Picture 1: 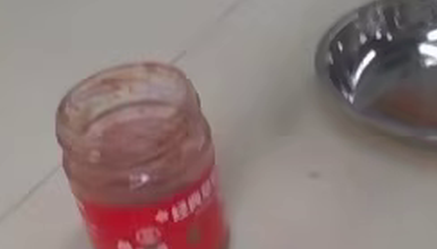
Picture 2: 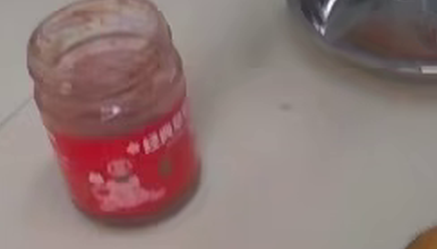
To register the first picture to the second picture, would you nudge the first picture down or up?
up

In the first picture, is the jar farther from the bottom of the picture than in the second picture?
no

